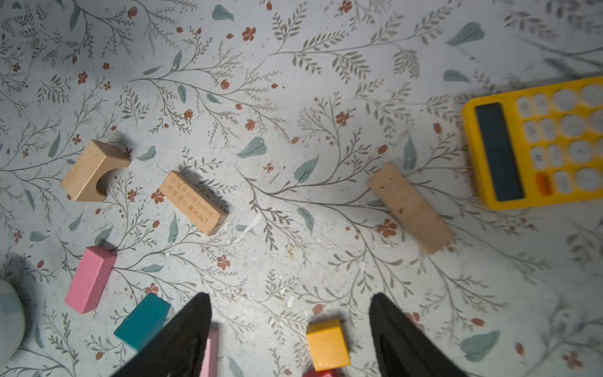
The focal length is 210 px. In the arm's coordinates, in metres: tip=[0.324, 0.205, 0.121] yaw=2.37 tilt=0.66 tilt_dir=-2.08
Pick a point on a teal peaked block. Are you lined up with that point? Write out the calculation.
Teal peaked block: pixel (141, 326)
Where the gripper would land if lowered vertically: (311, 260)
Offset right in the picture ≈ -0.167 m
Offset up in the picture ≈ -0.061 m
Picture right, in the arm's axes = (cos(yaw), sin(yaw)) = (cos(2.37), sin(2.37)) = (-0.717, 0.697)
Picture up, in the arm's axes = (-sin(yaw), cos(yaw)) = (-0.697, -0.717)
Move = offset right × picture right + offset up × picture up = -0.167 × (-0.717, 0.697) + (-0.061) × (-0.697, -0.717) = (0.162, -0.073) m
Goal = tip + move = (0.324, 0.205) + (0.162, -0.073) = (0.486, 0.132) m
Length of the move = √(0.162² + (-0.073)²) = 0.178 m
Lined up (within 0.02 m)? 0.178 ≥ 0.02, so no
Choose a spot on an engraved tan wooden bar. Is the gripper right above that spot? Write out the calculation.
Engraved tan wooden bar: pixel (198, 207)
Where the gripper would land if lowered vertically: (311, 260)
Offset right in the picture ≈ -0.113 m
Offset up in the picture ≈ 0.048 m
Picture right, in the arm's axes = (cos(yaw), sin(yaw)) = (cos(2.37), sin(2.37)) = (-0.717, 0.697)
Picture up, in the arm's axes = (-sin(yaw), cos(yaw)) = (-0.697, -0.717)
Move = offset right × picture right + offset up × picture up = -0.113 × (-0.717, 0.697) + 0.048 × (-0.697, -0.717) = (0.048, -0.113) m
Goal = tip + move = (0.324, 0.205) + (0.048, -0.113) = (0.372, 0.092) m
Length of the move = √(0.048² + (-0.113)²) = 0.123 m
Lined up (within 0.02 m)? 0.123 ≥ 0.02, so no
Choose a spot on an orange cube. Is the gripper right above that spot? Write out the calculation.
Orange cube: pixel (323, 334)
Where the gripper would land if lowered vertically: (311, 260)
Offset right in the picture ≈ 0.010 m
Offset up in the picture ≈ -0.055 m
Picture right, in the arm's axes = (cos(yaw), sin(yaw)) = (cos(2.37), sin(2.37)) = (-0.717, 0.697)
Picture up, in the arm's axes = (-sin(yaw), cos(yaw)) = (-0.697, -0.717)
Move = offset right × picture right + offset up × picture up = 0.010 × (-0.717, 0.697) + (-0.055) × (-0.697, -0.717) = (0.031, 0.046) m
Goal = tip + move = (0.324, 0.205) + (0.031, 0.046) = (0.355, 0.251) m
Length of the move = √(0.031² + 0.046²) = 0.055 m
Lined up (within 0.02 m)? 0.055 ≥ 0.02, so no
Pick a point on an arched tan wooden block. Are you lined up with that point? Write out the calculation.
Arched tan wooden block: pixel (103, 157)
Where the gripper would land if lowered vertically: (311, 260)
Offset right in the picture ≈ -0.216 m
Offset up in the picture ≈ 0.098 m
Picture right, in the arm's axes = (cos(yaw), sin(yaw)) = (cos(2.37), sin(2.37)) = (-0.717, 0.697)
Picture up, in the arm's axes = (-sin(yaw), cos(yaw)) = (-0.697, -0.717)
Move = offset right × picture right + offset up × picture up = -0.216 × (-0.717, 0.697) + 0.098 × (-0.697, -0.717) = (0.087, -0.221) m
Goal = tip + move = (0.324, 0.205) + (0.087, -0.221) = (0.411, -0.016) m
Length of the move = √(0.087² + (-0.221)²) = 0.238 m
Lined up (within 0.02 m)? 0.238 ≥ 0.02, so no
